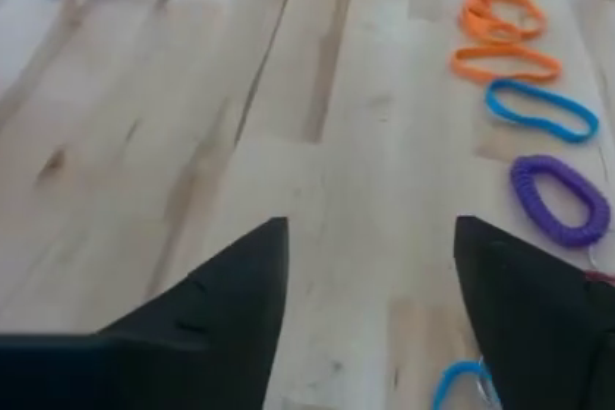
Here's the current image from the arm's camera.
Input: The ribbed purple coil — how much sideways and how much up or down to line up (mm)?
Output: 109 to the right, 64 down
